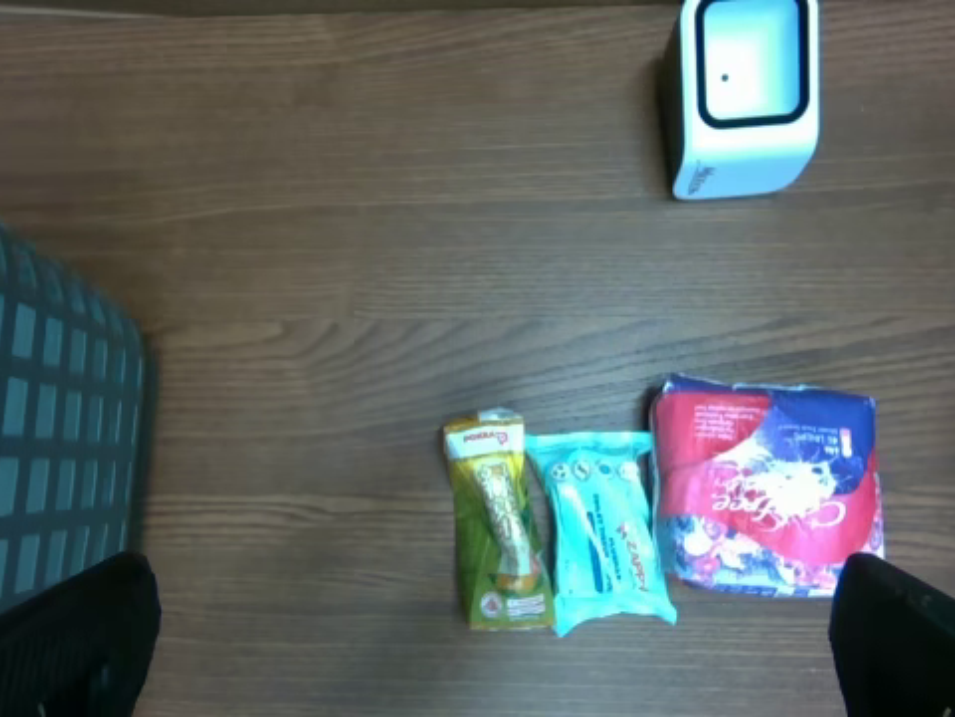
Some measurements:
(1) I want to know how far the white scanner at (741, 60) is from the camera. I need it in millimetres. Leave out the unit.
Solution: 413
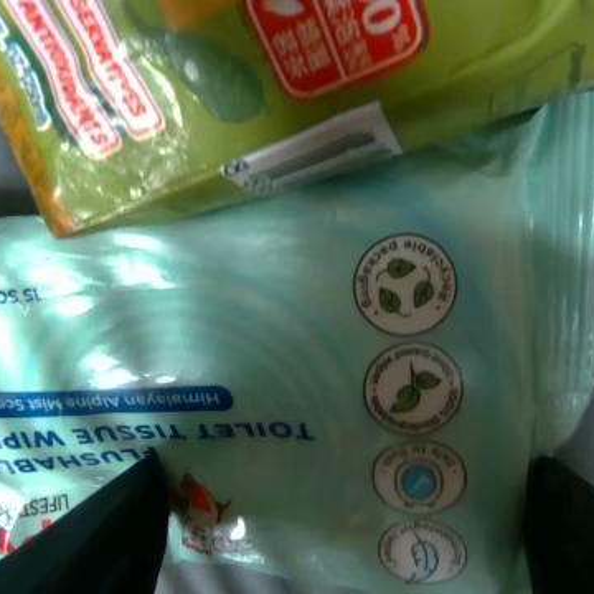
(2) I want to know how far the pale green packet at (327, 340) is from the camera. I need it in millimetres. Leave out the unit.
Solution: 78
